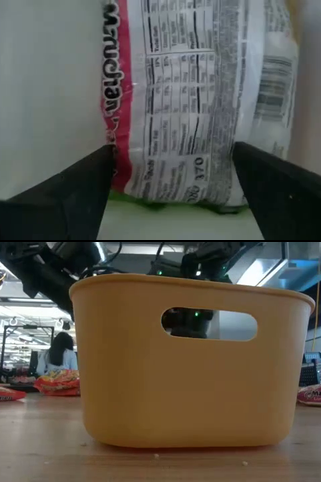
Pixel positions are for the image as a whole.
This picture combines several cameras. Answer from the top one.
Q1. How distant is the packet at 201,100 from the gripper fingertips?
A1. 3.1 centimeters

